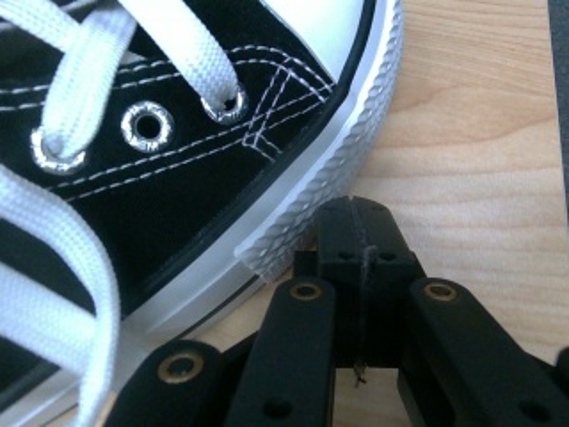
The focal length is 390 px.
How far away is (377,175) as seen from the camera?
0.123m

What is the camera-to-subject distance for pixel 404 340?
7.6 centimetres

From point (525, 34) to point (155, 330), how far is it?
16.4cm

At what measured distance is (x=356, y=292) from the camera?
0.246ft

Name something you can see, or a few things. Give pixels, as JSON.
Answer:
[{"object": "laces", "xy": [77, 98]}]

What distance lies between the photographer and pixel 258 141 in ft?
0.297

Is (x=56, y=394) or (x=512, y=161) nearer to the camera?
(x=56, y=394)

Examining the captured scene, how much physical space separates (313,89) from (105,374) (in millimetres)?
75

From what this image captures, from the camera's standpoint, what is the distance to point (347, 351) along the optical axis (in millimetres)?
79

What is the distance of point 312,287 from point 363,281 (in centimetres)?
1.1

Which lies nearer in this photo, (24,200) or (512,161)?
(24,200)

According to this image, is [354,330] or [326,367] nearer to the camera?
[326,367]

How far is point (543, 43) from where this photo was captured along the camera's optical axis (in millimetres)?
140

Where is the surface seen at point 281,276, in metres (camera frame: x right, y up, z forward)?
(0.000, -0.017, 0.102)

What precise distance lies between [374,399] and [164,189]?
0.066 metres

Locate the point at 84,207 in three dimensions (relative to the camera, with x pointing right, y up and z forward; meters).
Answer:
(-0.041, 0.001, 0.083)

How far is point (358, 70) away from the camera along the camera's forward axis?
9.2 centimetres

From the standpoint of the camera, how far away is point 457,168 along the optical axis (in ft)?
0.400
